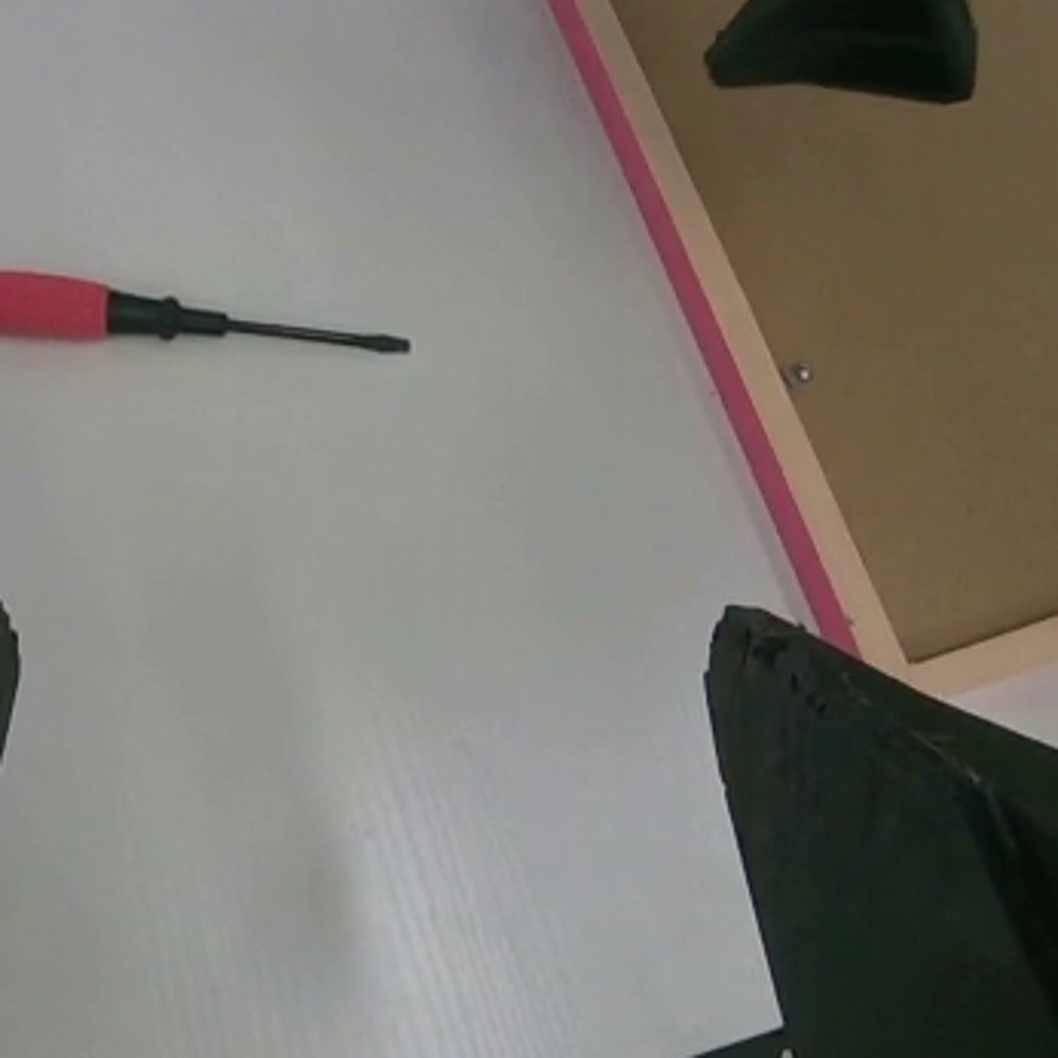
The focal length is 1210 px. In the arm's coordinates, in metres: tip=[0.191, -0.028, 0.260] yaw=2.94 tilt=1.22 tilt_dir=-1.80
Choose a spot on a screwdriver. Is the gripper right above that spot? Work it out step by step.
Screwdriver: at (22, 304)
Going straight down, the gripper lands at: (290, 797)
Error right in the image ≈ -0.095 m
Error up in the image ≈ 0.160 m
Image right, in the arm's axes = (cos(yaw), sin(yaw)) = (cos(2.94), sin(2.94)) = (-0.980, 0.200)
Image up, in the arm's axes = (-sin(yaw), cos(yaw)) = (-0.200, -0.980)
Move = error right × image right + error up × image up = -0.095 × (-0.980, 0.200) + 0.160 × (-0.200, -0.980) = (0.061, -0.176) m
Goal = tip + move = (0.191, -0.028) + (0.061, -0.176) = (0.252, -0.204) m
Distance to move = √(0.061² + (-0.176)²) = 0.186 m
Lined up (within 0.02 m)? 0.186 ≥ 0.02, so no
